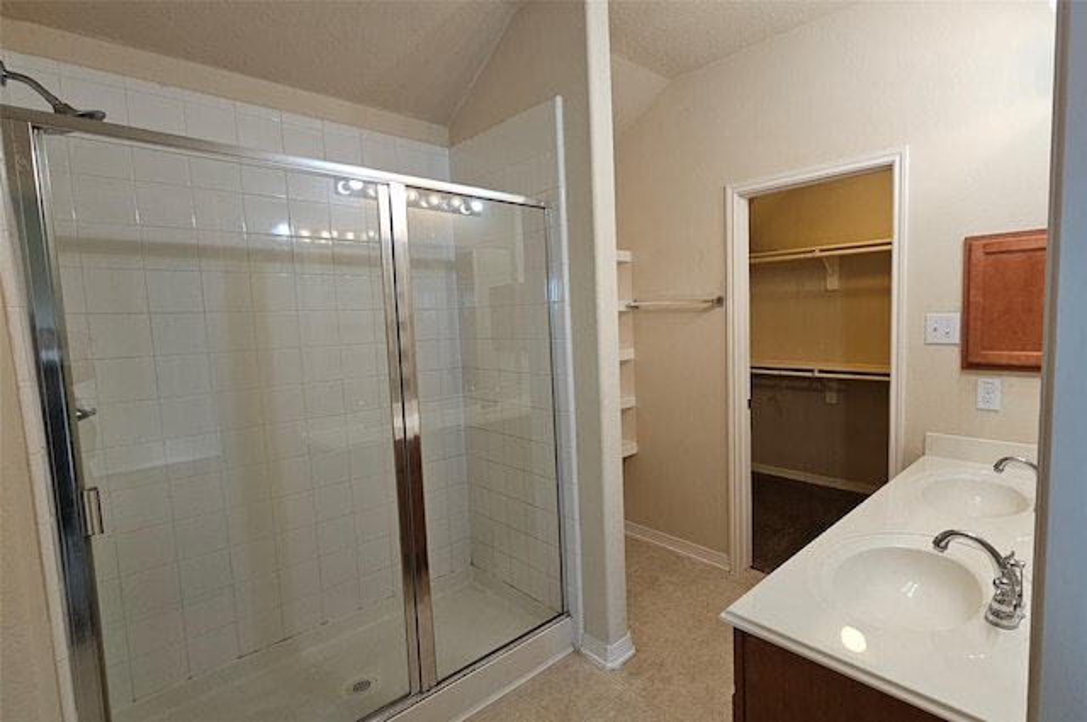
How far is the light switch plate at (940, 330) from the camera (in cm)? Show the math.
Edge pixels: (924, 328), (960, 328)
Real span ~ 14.2 cm
Span in the image = 960 - 924 = 36 px
Focal length ~ 520 px
Depth = focal length * real span / span in the image = 520 * 14.2 / 36 = 205.1 cm
